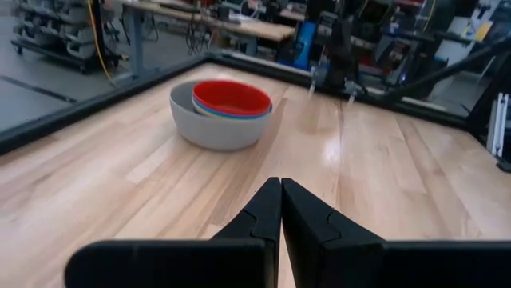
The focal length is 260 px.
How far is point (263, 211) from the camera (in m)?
0.07
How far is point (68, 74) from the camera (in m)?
2.52
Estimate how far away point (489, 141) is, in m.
0.57
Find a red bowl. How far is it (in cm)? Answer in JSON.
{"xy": [229, 97], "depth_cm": 44.4}
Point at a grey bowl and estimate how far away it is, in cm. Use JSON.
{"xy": [224, 134], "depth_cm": 35.2}
